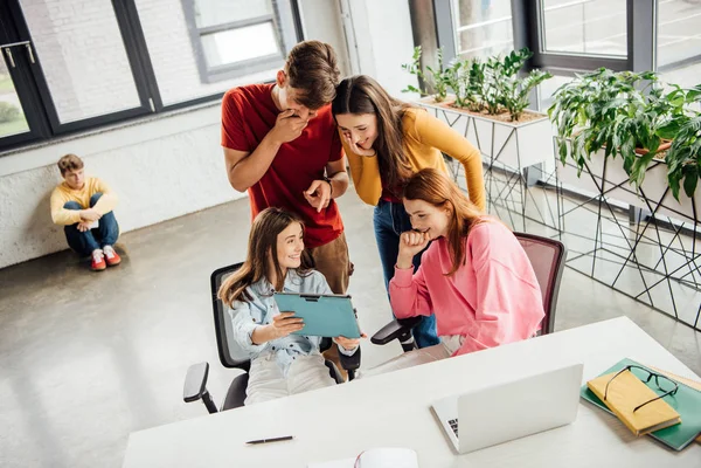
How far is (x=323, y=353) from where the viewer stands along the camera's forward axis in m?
2.42

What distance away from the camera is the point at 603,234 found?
3.75 meters

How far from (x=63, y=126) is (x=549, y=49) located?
379cm

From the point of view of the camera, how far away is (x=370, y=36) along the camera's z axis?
5.19 m

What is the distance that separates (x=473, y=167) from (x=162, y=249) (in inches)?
130

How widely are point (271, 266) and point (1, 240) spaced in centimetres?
385

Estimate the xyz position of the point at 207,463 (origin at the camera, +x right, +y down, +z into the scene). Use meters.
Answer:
(-0.35, 0.56, 1.57)

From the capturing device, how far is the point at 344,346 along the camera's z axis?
214 cm

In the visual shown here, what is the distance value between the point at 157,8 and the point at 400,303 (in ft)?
13.3

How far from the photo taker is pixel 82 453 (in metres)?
2.81

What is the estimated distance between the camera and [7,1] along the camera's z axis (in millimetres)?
4824

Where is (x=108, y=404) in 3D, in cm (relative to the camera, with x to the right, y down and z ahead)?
(-119, 83, 314)

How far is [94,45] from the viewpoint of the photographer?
5125 millimetres

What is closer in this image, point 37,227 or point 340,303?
point 340,303

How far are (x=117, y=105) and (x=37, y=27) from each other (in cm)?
81

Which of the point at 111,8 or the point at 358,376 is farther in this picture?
the point at 111,8

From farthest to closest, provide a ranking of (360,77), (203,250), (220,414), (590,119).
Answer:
(203,250) → (590,119) → (360,77) → (220,414)

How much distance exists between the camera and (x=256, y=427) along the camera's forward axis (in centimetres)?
166

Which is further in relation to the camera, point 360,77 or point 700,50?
point 700,50

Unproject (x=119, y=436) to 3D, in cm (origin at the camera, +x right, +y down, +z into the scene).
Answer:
(-104, 91, 288)

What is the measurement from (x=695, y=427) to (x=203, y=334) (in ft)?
9.02

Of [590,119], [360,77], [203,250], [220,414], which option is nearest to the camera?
[220,414]

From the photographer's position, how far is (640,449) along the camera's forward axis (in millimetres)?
1399
